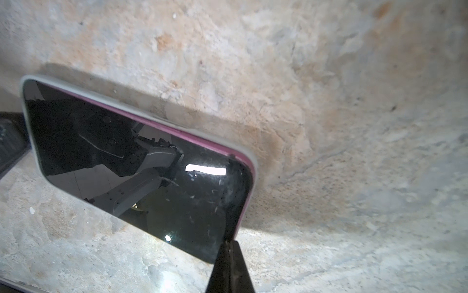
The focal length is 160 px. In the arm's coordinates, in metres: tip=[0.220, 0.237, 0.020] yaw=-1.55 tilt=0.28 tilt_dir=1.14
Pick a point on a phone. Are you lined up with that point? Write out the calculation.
Phone: pixel (126, 165)
Spot straight below the gripper: (230, 227)
Gap right in the image ≈ -0.062 m
Gap up in the image ≈ 0.042 m
Image right, in the arm's axes = (cos(yaw), sin(yaw)) = (cos(-1.55), sin(-1.55)) = (0.021, -1.000)
Image up, in the arm's axes = (-sin(yaw), cos(yaw)) = (1.000, 0.021)
Move = gap right × image right + gap up × image up = -0.062 × (0.021, -1.000) + 0.042 × (1.000, 0.021) = (0.041, 0.063) m
Target = tip + move = (0.220, 0.237) + (0.041, 0.063) = (0.261, 0.300) m
Distance to move = √(0.041² + 0.063²) = 0.075 m
Lined up (within 0.02 m)? 0.075 ≥ 0.02, so no
